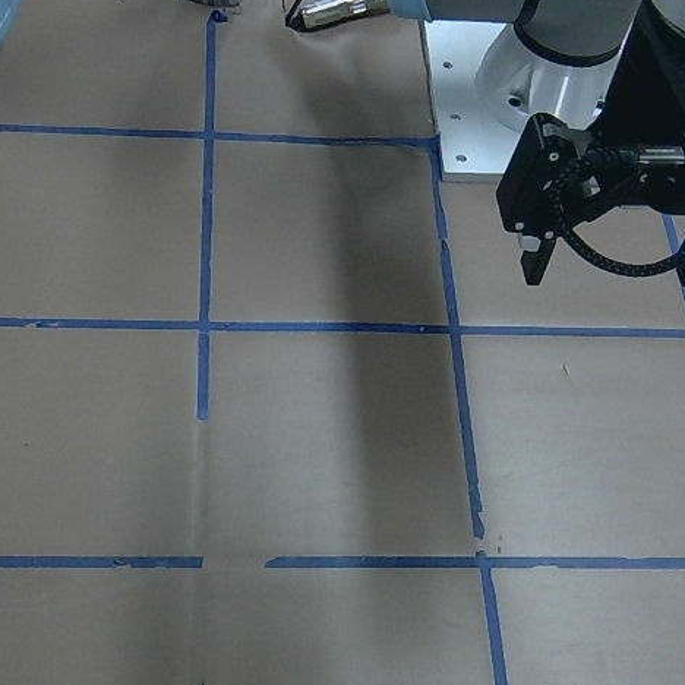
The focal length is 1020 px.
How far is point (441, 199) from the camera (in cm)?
105.6
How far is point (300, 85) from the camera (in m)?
1.138
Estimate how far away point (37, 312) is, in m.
0.968
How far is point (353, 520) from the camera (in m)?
0.873
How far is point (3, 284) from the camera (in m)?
0.986
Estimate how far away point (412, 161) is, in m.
1.088
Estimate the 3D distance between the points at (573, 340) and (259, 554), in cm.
37.4
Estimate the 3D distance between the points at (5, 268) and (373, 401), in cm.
38.0
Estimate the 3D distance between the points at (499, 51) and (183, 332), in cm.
47.1
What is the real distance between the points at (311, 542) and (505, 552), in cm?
16.6
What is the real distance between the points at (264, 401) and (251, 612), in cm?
20.0
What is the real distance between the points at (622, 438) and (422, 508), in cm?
20.3
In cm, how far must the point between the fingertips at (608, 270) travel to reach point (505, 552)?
33.7
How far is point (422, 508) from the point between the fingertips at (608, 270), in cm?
34.0
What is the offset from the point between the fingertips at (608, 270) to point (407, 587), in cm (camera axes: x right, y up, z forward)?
-8.6, -22.9, 25.1
